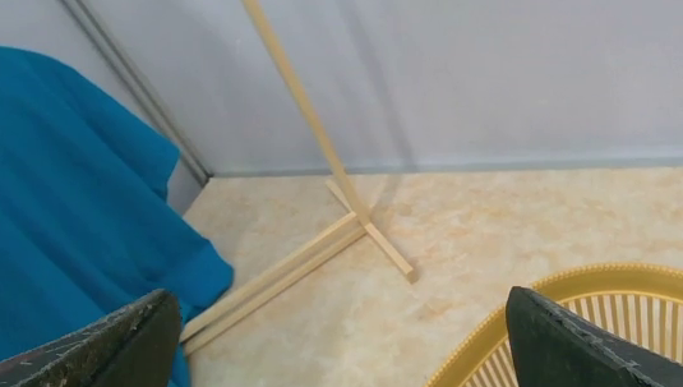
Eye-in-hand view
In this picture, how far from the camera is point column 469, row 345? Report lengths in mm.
282
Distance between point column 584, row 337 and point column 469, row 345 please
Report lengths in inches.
7.4
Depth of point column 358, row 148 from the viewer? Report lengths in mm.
951
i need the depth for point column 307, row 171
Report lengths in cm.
101.9
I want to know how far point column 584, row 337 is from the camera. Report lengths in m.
0.103
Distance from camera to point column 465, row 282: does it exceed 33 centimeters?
Yes
